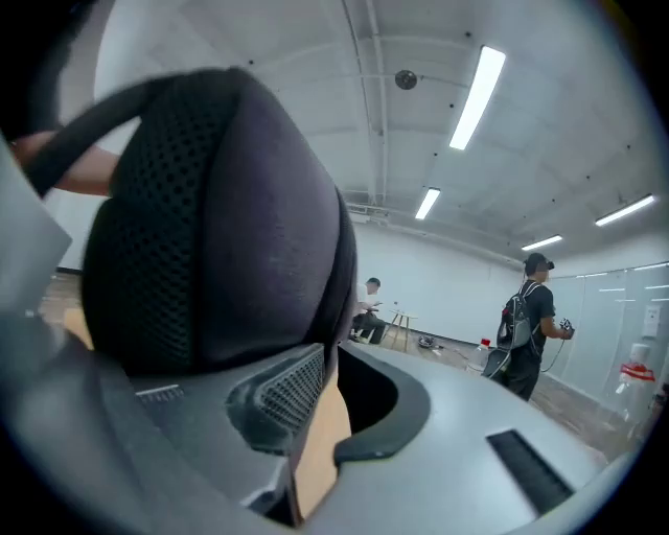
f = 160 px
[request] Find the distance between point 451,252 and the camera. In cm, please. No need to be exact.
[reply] It's about 381 cm away.
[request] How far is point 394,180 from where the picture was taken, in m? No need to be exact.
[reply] The depth is 3.41 m.
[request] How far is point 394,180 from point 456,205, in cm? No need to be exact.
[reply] It comes to 189 cm.
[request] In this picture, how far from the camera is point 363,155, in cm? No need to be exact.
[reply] The camera is 272 cm from point 363,155.
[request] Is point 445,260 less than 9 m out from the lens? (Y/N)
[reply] Y
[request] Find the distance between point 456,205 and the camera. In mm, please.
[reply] About 3468 mm.
